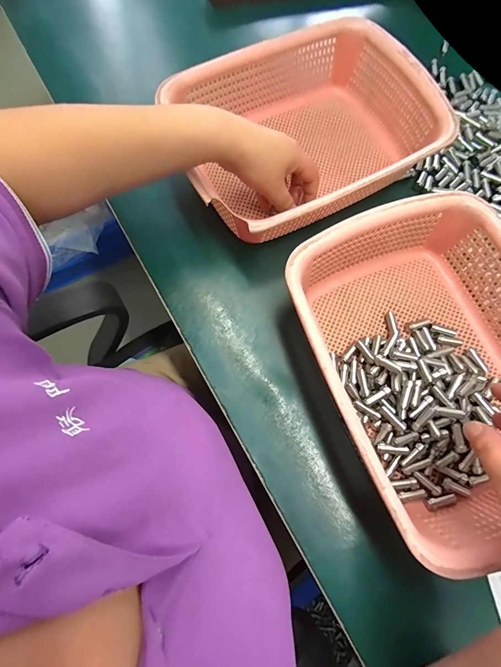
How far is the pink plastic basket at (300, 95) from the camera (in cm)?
37.2
